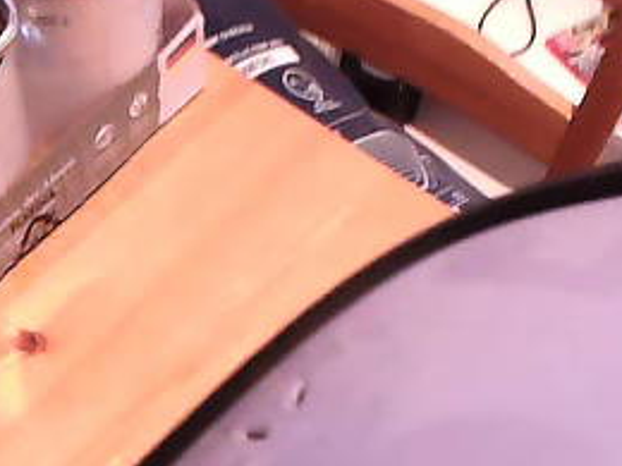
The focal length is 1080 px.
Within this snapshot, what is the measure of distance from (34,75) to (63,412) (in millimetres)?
155

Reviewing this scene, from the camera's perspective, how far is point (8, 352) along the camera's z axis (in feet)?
1.693

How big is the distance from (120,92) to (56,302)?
0.110 meters

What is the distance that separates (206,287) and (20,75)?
138 mm

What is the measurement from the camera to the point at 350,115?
766 mm

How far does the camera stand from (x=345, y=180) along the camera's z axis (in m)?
0.601

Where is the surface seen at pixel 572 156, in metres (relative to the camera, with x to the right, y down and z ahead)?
(0.204, -0.059, 0.850)

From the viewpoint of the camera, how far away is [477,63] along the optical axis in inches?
33.77

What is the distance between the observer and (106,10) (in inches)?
20.12

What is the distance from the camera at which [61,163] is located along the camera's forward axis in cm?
52.9

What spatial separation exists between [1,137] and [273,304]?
156mm

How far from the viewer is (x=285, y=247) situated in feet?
1.865

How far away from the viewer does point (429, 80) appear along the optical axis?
0.893 metres

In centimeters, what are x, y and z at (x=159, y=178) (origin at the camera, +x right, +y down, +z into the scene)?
(-8.2, -3.0, 58.6)

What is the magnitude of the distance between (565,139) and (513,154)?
6.3 cm

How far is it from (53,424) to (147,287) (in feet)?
0.282

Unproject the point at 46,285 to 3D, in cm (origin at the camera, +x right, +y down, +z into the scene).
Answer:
(-13.2, 2.6, 53.9)

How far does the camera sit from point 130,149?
584mm
